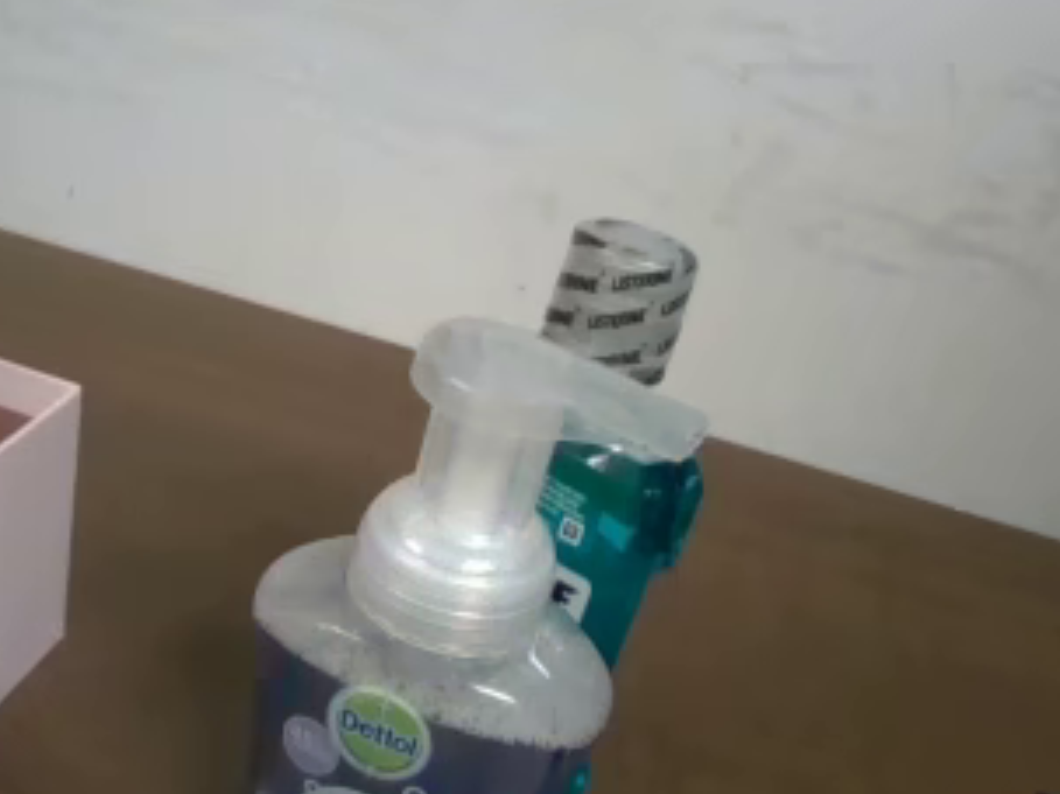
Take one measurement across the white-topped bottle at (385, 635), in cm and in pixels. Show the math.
True size ≈ 8.0 cm
Endpoints: (259, 586), (604, 720)
Size in the image = √((604 − 259)² + (720 − 586)²) = 370 px
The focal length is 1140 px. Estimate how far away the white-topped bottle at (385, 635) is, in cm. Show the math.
Distance = focal length × true size / size in the image = 1140 × 8.0 / 370 = 24.6 cm
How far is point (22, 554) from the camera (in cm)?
32.0
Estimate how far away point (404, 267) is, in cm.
62.2
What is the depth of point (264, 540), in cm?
44.3
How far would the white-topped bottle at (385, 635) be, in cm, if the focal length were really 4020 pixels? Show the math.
Distance = focal length × true size / size in the image = 4020 × 8.0 / 370 = 86.9 cm
